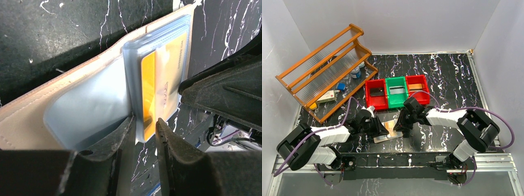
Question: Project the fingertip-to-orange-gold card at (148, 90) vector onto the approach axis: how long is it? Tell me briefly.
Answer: About 0.9 centimetres along the axis.

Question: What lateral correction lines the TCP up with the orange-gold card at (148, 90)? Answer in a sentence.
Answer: It's 0.3 centimetres right.

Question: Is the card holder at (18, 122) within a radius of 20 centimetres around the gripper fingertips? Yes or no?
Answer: yes

